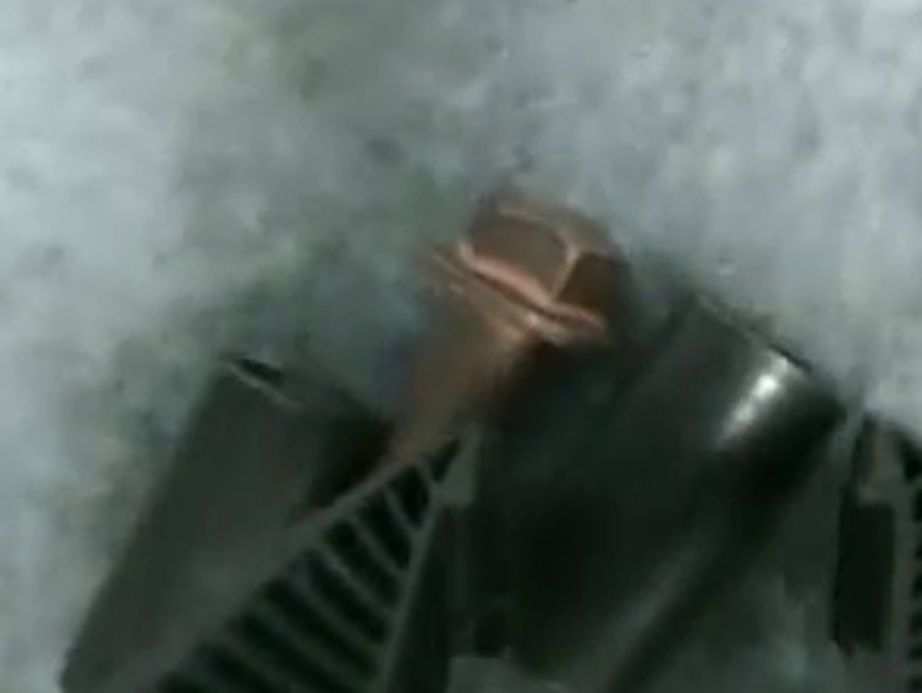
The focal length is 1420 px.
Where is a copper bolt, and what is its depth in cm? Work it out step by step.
Location: (533, 275)
Endpoints: (432, 253), (512, 377)
Apparent span = √((512 - 432)² + (377 - 253)²) = 148 px
Actual span ≈ 1.4 cm
Distance = focal length · actual span / apparent span = 1420 · 1.4 / 148 = 13.4 cm
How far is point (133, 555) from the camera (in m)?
0.13
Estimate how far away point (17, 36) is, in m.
0.17
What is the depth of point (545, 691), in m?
0.13
